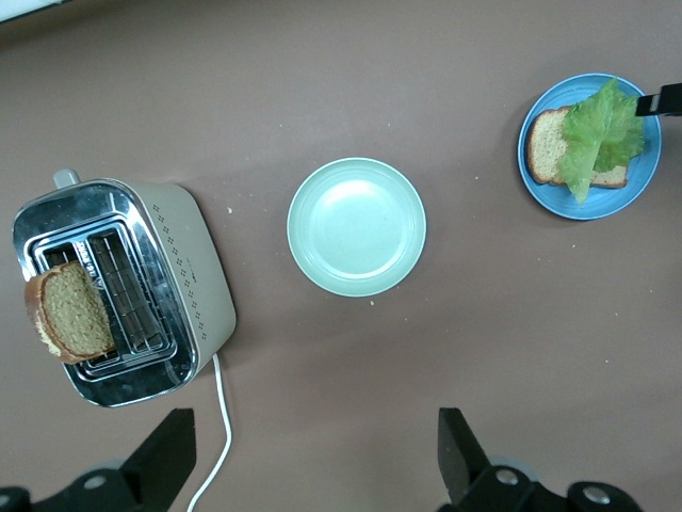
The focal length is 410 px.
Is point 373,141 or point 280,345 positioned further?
point 280,345

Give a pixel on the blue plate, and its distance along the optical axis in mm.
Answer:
[639, 187], 576 mm

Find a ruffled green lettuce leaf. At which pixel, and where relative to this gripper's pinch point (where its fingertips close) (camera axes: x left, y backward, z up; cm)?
[604,130], offset (-35.5, -37.8, 23.4)

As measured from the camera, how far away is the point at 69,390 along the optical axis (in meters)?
0.659

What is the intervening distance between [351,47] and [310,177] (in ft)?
0.628

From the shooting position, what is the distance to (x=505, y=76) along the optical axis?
0.580 metres

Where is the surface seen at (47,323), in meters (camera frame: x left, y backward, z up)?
(0.294, -0.405, -0.062)

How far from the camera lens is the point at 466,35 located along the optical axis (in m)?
0.573

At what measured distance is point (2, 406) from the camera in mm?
665

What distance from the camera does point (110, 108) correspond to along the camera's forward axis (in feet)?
1.947

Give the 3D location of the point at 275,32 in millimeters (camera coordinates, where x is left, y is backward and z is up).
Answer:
(97, -575, 320)

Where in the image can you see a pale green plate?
(357,226)

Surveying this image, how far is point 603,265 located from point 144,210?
63.2cm

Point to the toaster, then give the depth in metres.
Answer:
(193, 280), 0.497 metres

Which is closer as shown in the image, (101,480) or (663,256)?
(101,480)

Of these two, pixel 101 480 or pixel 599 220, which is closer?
pixel 101 480

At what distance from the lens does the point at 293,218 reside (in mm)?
592

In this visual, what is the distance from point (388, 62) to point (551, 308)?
1.435ft

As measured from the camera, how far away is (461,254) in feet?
2.026

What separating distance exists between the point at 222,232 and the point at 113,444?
0.400 m

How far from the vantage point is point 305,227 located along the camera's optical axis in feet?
1.978
